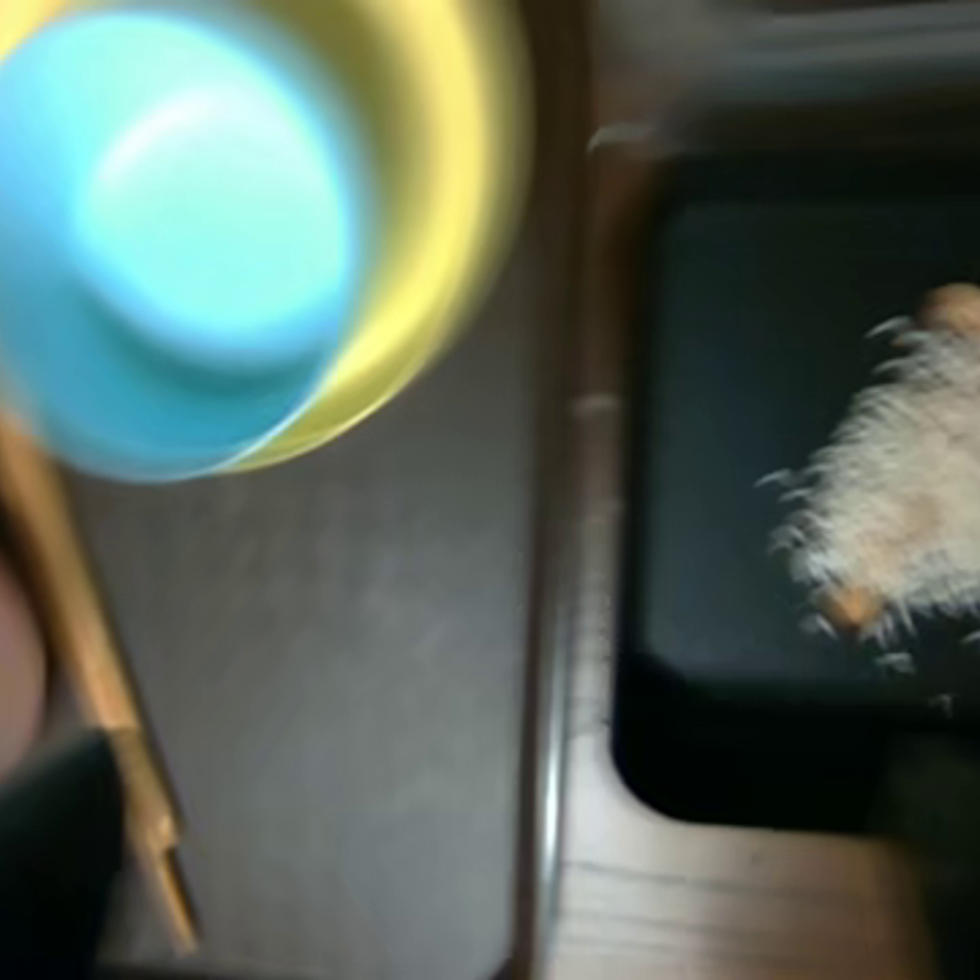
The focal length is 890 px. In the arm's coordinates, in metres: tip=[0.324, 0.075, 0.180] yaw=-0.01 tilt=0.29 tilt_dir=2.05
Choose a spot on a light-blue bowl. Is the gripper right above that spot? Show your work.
Light-blue bowl: pixel (151, 227)
Spot straight below the gripper: (588, 493)
Gap right in the picture ≈ -0.140 m
Gap up in the picture ≈ 0.082 m
Picture right, in the arm's axes = (cos(yaw), sin(yaw)) = (cos(-0.01), sin(-0.01)) = (1.000, -0.010)
Picture up, in the arm's axes = (-sin(yaw), cos(yaw)) = (0.010, 1.000)
Move = gap right * picture right + gap up * picture up = -0.140 * (1.000, -0.010) + 0.082 * (0.010, 1.000) = (-0.139, 0.083) m
New position = tip + move = (0.324, 0.075) + (-0.139, 0.083) = (0.185, 0.158) m
Distance to move = sqrt((-0.139)^2 + 0.083^2) = 0.162 m
Lined up (within 0.02 m)? 0.162 >= 0.02, so no
